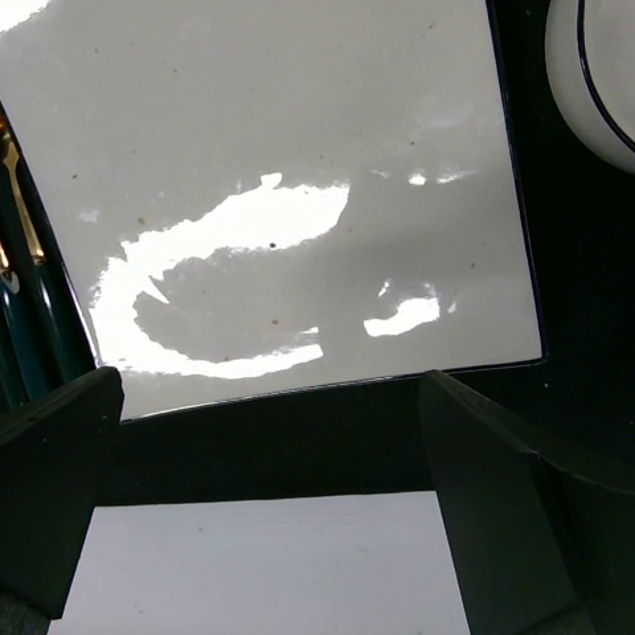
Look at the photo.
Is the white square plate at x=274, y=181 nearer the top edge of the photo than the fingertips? yes
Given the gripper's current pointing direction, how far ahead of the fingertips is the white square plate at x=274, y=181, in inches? 4.3 in
